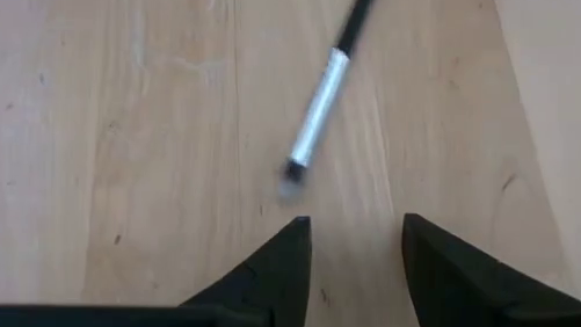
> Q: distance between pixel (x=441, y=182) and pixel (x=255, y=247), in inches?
2.4in
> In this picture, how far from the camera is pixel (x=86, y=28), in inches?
5.6in
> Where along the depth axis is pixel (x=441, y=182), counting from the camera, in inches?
4.6in
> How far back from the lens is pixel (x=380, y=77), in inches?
5.0in
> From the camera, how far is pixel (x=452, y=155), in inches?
4.6in
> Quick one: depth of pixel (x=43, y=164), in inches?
5.1in
